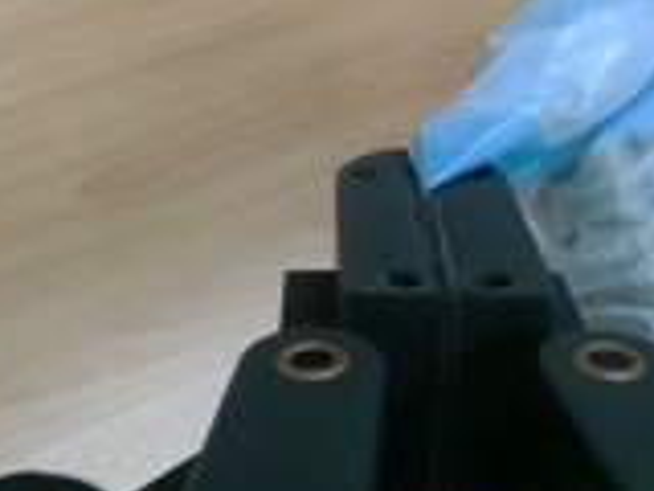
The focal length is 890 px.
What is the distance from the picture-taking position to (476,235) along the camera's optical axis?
97 millimetres

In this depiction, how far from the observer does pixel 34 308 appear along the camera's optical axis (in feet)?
0.955

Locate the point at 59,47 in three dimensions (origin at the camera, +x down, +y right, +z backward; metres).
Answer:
(-0.081, -0.108, -0.365)

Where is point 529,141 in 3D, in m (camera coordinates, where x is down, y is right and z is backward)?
(-0.015, 0.029, -0.127)

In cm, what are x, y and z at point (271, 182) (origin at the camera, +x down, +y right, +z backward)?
(-2.6, -2.2, -36.1)

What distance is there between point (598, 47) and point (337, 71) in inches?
11.27

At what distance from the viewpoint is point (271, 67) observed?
40.3 cm

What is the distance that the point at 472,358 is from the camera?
8.7 centimetres

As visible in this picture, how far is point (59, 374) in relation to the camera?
28.1cm

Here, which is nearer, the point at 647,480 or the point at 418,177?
the point at 647,480

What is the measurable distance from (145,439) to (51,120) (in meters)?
0.133

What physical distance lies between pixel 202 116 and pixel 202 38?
0.049 metres

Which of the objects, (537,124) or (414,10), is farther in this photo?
(414,10)

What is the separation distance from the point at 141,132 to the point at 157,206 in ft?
0.118

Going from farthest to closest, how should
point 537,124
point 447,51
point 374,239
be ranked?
1. point 447,51
2. point 537,124
3. point 374,239

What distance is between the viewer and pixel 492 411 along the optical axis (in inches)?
3.46

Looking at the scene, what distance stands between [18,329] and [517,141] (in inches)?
8.16

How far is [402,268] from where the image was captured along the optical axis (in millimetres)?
89

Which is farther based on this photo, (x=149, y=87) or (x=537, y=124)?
(x=149, y=87)

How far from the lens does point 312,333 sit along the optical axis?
82 millimetres

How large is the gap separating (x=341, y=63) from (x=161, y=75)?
91mm

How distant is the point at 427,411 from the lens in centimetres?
8.8

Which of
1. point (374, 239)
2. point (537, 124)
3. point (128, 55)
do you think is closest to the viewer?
point (374, 239)
